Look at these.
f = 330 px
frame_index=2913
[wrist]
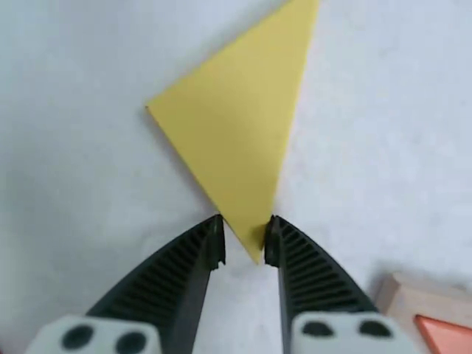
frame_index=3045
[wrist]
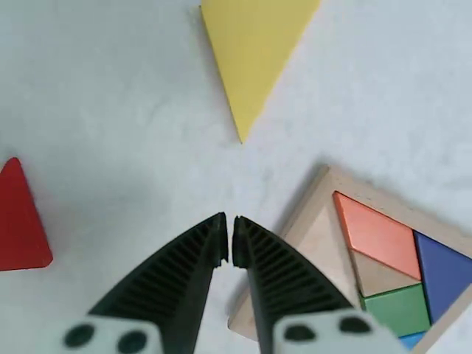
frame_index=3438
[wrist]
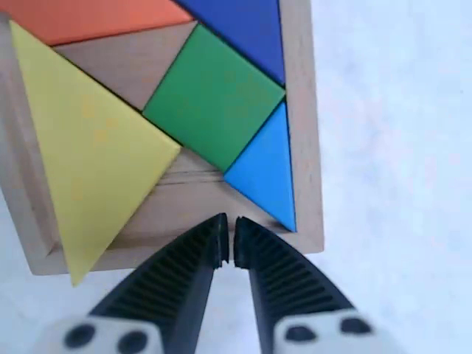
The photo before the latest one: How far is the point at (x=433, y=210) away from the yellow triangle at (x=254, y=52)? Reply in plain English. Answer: Measured point to point, the point at (x=433, y=210) and the yellow triangle at (x=254, y=52) are 13.4cm apart.
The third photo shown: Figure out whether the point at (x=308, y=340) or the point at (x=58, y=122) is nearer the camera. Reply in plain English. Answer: Comparing the point at (x=58, y=122) with the point at (x=308, y=340), the nearer to the camera is the point at (x=308, y=340).
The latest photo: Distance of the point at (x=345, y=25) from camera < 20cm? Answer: yes
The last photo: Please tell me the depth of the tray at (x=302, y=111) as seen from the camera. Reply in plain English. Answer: From the lens, the tray at (x=302, y=111) is about 11.4cm away.
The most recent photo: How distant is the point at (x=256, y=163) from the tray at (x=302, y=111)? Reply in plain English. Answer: The point at (x=256, y=163) lies at a distance from the tray at (x=302, y=111) of about 2.4cm.
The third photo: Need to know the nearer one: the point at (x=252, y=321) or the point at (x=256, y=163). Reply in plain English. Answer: Of the point at (x=256, y=163) and the point at (x=252, y=321), the one nearer the lens is the point at (x=256, y=163).
